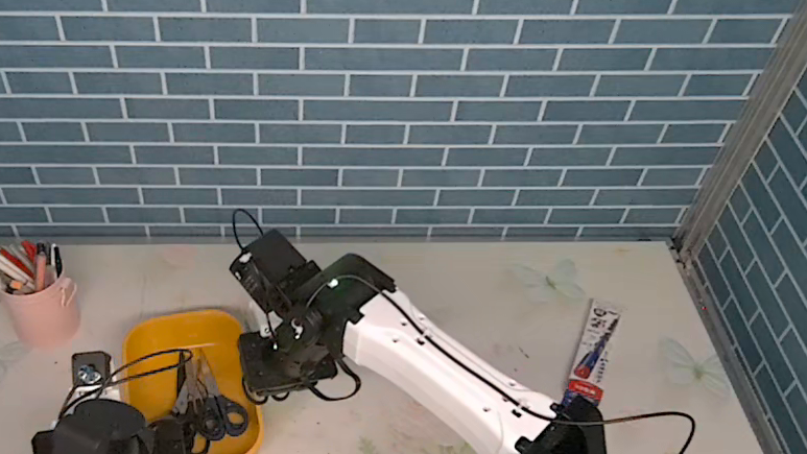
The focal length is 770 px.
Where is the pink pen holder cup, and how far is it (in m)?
(48, 317), 1.071 m
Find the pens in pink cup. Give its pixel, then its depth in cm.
(27, 267), 106.4 cm
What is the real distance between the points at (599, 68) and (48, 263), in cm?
79.2
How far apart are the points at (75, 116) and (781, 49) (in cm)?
95.0
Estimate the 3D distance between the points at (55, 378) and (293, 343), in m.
0.508
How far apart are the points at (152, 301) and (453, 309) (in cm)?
45.2
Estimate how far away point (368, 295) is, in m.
0.662
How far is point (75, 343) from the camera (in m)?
1.107
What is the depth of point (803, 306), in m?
1.005
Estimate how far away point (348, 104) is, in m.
1.070
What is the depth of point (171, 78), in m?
1.040
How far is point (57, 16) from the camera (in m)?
0.977
